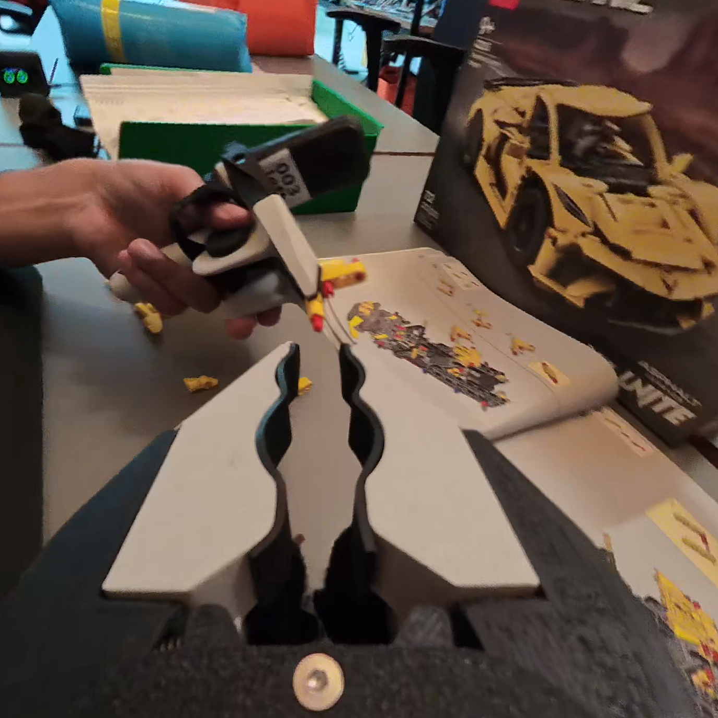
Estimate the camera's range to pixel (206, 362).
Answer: The depth is 0.321 m.
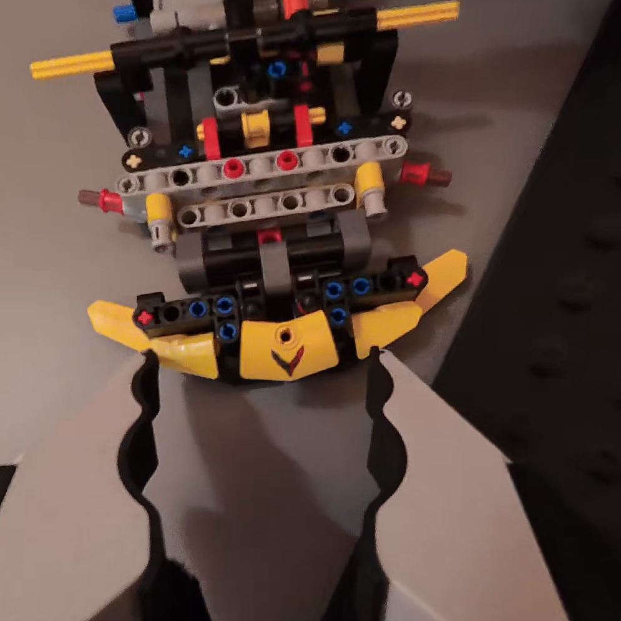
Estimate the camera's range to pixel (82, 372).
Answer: The depth is 0.163 m.
